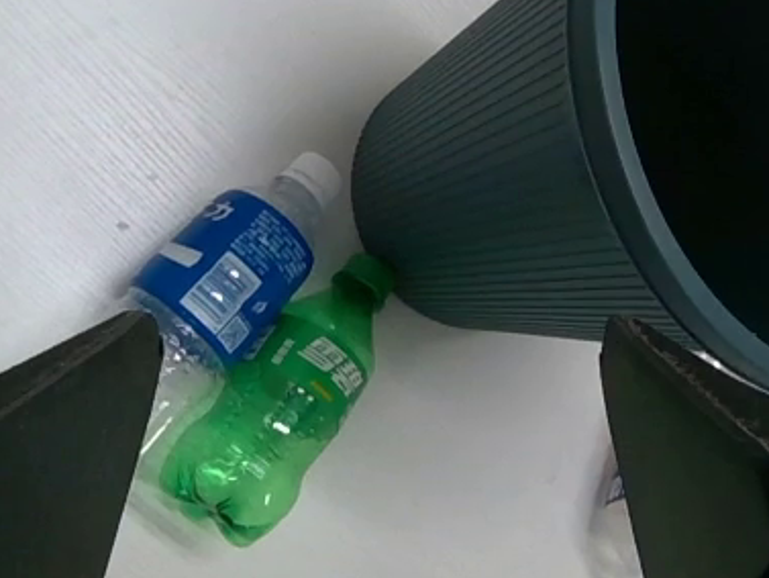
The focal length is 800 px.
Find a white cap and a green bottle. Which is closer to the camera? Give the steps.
White cap: pixel (313, 172), depth ≈ 41.3 cm
Green bottle: pixel (237, 468), depth ≈ 35.5 cm
Depths: 35.5 < 41.3
Closer: green bottle
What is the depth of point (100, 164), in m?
0.402
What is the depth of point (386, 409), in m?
0.461
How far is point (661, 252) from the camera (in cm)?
24.1
